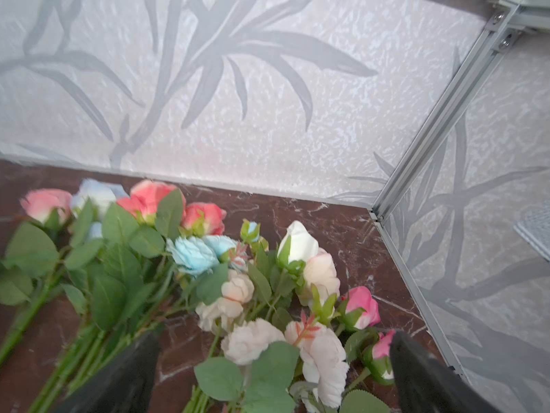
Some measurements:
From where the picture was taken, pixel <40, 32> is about 33.3cm away.
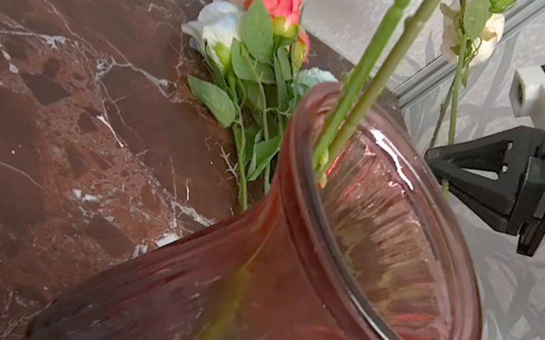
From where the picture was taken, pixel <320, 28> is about 80.1cm away.
